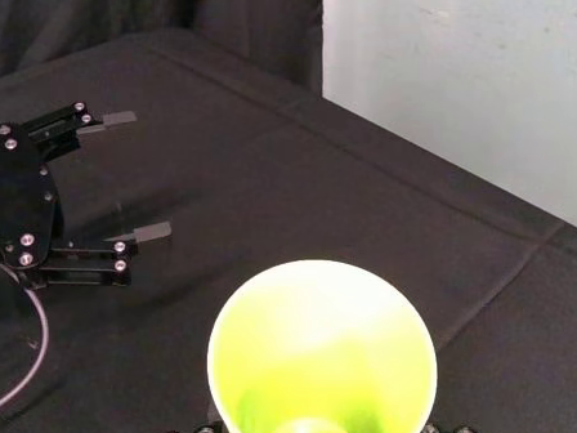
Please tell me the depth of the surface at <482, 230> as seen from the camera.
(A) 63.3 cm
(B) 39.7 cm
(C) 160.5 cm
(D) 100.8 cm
B

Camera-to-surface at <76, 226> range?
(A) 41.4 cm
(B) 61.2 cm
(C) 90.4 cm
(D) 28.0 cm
A

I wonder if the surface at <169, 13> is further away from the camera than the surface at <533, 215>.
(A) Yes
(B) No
A

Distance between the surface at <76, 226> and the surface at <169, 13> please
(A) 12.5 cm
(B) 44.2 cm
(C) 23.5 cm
B

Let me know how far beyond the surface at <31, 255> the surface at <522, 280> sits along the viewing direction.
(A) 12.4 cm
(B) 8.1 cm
A

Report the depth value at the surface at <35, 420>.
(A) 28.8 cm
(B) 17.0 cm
A

